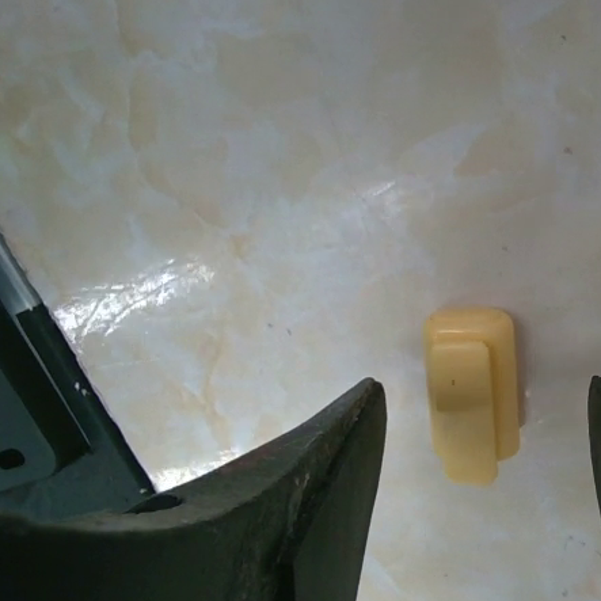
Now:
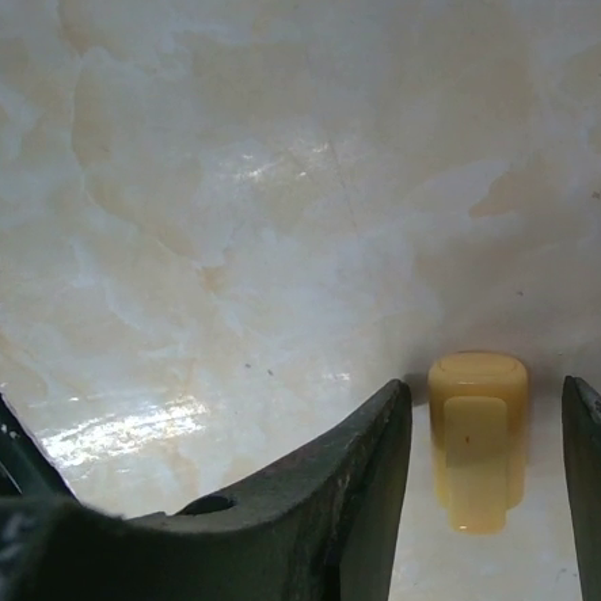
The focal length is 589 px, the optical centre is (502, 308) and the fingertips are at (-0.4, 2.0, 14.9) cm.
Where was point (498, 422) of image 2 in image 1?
[482, 365]
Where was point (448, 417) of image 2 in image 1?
[435, 362]
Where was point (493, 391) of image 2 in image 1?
[476, 336]
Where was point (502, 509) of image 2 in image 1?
[493, 458]
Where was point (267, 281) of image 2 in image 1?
[284, 246]
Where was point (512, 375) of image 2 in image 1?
[496, 323]
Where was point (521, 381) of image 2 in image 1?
[506, 329]
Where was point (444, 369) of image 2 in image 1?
[433, 320]
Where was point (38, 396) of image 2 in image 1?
[104, 357]
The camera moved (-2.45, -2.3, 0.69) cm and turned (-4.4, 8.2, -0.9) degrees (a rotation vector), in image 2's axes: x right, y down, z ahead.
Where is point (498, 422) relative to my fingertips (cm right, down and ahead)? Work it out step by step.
Same point in image 1: (482, 365)
Lens distortion: small
Corrected for the turn = (482, 365) rotated by (4.4, -8.2, 0.9) degrees = (396, 319)
Disparity in y = 319 - 422 = -103 px
Pixels from centre = 319 - 308 = 11 px
Depth = (focal length · move down - pixels from centre · move ahead) / disparity = (589 · (-2.3) - 11 · 0.69) / (-103) = (-1354.7 - 7.59) / (-103) = -1362.29 / (-103) = 13.2 cm
Right of the camera = (x - centre x) · depth / focal length = (498 - 502) · 13.2 / 589 = -0.1 cm
Down from the camera = (y - centre y) · depth / focal length = (422 - 308) · 13.2 / 589 = 2.6 cm
Offset = (right, down, depth) - fingertips = (-0.1, 2.6, 13.2) - (-0.4, 2.0, 14.9) = (0.3, 0.6, -1.7) cm
Is that point where the fingertips would close? yes
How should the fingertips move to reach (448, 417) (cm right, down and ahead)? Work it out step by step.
Same point in image 1: (435, 362)
Lens distortion: small
Corrected for the turn = (435, 362) rotated by (4.4, -8.2, 0.9) degrees = (348, 316)
Disparity in y = 316 - 417 = -101 px
Pixels from centre = 316 - 308 = 8 px
Depth = (focal length · move down - pixels from centre · move ahead) / disparity = (589 · (-2.3) - 8 · 0.69) / (-101) = (-1354.7 - 5.52) / (-101) = -1360.22 / (-101) = 13.5 cm
Right of the camera = (x - centre x) · depth / focal length = (448 - 502) · 13.5 / 589 = -1.2 cm
Down from the camera = (y - centre y) · depth / focal length = (417 - 308) · 13.5 / 589 = 2.5 cm
Offset = (right, down, depth) - fingertips = (-1.2, 2.5, 13.5) - (-0.4, 2.0, 14.9) = (-0.8, 0.5, -1.4) cm
Is that point where the fingertips would close? yes
